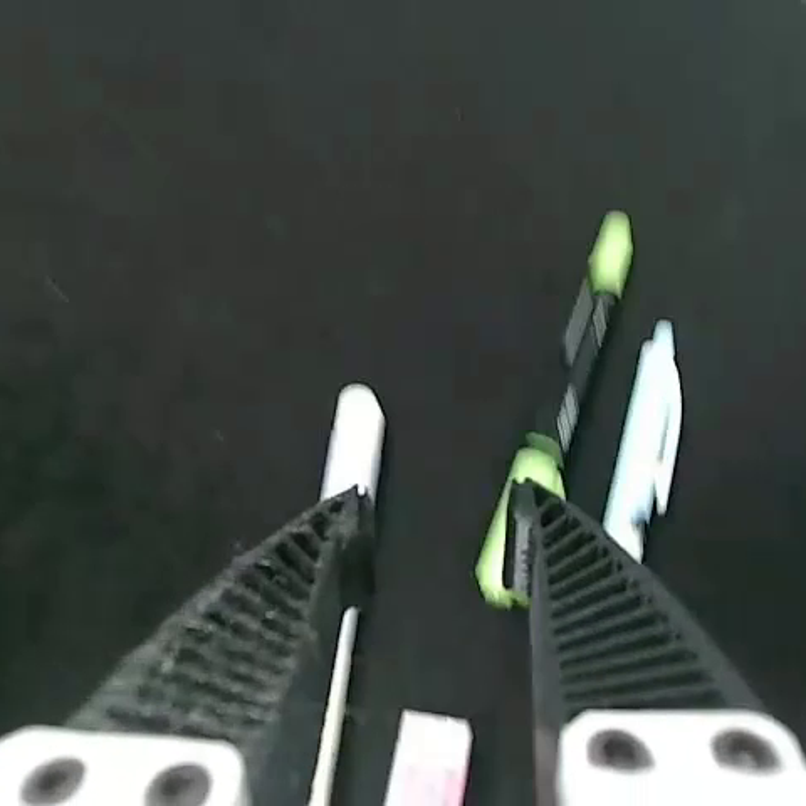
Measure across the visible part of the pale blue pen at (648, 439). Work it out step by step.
True size ~ 1.7 cm
Edge pixels: (621, 434), (677, 446)
Size in the image = sqrt((677 - 621)**2 + (446 - 434)**2) = 57 px
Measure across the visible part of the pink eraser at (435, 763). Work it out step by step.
True size ~ 1.8 cm
Edge pixels: (393, 756), (467, 769)
Size in the image = sqrt((467 - 393)**2 + (769 - 756)**2) = 75 px
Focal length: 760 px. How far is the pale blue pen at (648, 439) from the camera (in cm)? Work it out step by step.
Distance = focal length * true size / size in the image = 760 * 1.7 / 57 = 22.7 cm
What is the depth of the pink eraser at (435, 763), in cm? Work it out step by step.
Distance = focal length * true size / size in the image = 760 * 1.8 / 75 = 18.2 cm
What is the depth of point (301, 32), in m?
0.302
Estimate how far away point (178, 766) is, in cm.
7.3
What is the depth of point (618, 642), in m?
0.091
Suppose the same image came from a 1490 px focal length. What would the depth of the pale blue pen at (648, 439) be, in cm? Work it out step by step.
Distance = focal length * true size / size in the image = 1490 * 1.7 / 57 = 44.4 cm
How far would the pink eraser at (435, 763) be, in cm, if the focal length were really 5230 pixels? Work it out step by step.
Distance = focal length * true size / size in the image = 5230 * 1.8 / 75 = 125.5 cm
